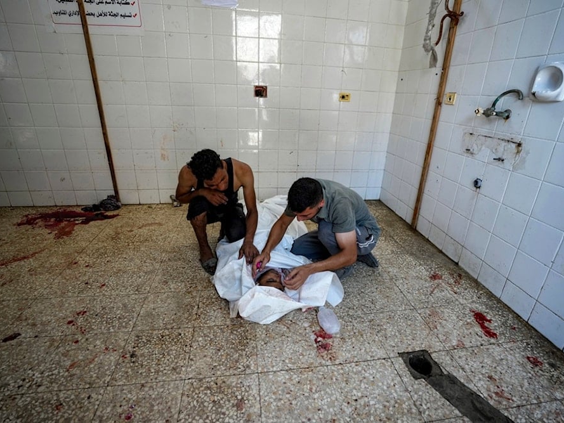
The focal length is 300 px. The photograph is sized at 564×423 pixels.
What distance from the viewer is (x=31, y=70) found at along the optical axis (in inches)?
94.7

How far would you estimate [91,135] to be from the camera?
263 cm

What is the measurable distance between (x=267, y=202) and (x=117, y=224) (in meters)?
1.25

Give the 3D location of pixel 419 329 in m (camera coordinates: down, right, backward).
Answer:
(0.59, 0.69, -1.44)

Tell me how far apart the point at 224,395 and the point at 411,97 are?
2565mm

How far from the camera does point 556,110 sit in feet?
4.36

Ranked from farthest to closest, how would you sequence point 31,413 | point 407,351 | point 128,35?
point 128,35 → point 407,351 → point 31,413

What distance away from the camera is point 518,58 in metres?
1.51

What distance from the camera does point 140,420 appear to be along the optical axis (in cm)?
105

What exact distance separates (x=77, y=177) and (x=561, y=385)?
3.54 meters

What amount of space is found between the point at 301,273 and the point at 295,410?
0.57m

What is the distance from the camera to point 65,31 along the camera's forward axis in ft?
7.63

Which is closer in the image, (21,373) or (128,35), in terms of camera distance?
(21,373)

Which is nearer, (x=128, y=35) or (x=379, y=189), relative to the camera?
(x=128, y=35)

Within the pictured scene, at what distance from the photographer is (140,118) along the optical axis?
260cm

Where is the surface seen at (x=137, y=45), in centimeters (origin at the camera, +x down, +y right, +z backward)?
(-132, -114, -239)

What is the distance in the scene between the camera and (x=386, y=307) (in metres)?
1.58

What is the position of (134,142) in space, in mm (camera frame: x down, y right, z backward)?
(-613, -1300, -2681)

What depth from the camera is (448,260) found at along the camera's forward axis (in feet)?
6.70

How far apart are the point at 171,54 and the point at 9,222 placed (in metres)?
1.90

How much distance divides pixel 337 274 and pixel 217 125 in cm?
173

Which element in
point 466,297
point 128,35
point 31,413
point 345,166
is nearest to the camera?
point 31,413

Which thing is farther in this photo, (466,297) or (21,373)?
(466,297)
